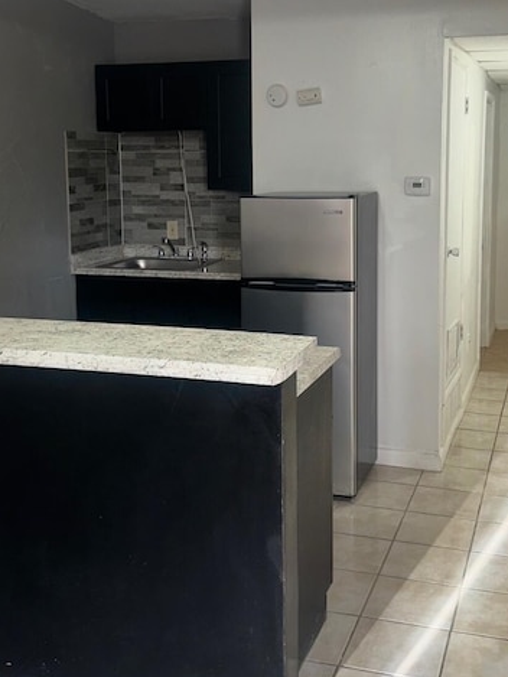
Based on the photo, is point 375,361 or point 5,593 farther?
point 375,361

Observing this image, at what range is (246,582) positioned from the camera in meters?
2.11

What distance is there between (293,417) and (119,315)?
2.89 meters

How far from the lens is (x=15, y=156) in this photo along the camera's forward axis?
4178 mm

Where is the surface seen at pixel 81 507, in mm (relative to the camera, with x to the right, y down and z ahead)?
(-457, 443, 2226)

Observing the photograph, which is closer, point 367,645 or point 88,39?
point 367,645

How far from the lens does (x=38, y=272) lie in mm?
4464

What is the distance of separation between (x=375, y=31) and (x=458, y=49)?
497 millimetres

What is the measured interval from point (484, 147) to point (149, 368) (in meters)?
4.04

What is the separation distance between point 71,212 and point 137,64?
1057 mm

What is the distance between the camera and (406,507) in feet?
11.7

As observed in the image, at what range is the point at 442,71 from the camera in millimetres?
3513

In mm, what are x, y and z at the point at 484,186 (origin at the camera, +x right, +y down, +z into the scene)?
(1620, -1066, 5582)

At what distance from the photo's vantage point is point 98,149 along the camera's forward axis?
5.04m

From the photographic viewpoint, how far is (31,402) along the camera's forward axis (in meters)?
2.21

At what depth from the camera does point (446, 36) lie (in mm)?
3465

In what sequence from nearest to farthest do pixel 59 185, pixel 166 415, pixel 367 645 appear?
1. pixel 166 415
2. pixel 367 645
3. pixel 59 185

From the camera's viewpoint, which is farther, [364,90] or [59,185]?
[59,185]

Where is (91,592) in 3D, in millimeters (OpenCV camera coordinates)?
(-434, 675, 2269)

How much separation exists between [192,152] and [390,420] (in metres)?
2.25

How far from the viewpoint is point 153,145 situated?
523cm

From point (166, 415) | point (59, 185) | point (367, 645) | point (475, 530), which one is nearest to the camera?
point (166, 415)

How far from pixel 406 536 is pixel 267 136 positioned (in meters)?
1.91
